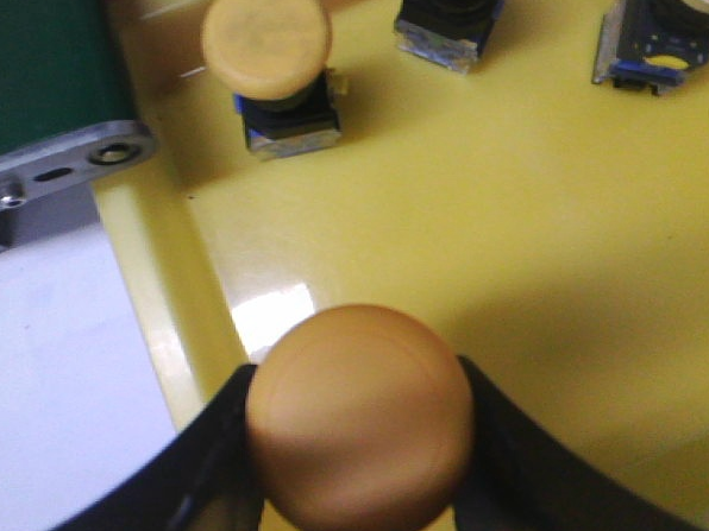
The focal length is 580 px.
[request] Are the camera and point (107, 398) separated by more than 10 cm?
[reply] yes
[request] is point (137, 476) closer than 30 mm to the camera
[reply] no
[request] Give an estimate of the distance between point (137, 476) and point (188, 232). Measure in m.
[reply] 0.167 m
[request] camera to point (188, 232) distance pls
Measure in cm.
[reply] 23.4 cm
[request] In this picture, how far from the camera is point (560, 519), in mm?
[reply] 65 mm
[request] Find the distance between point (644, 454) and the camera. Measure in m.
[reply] 0.227 m
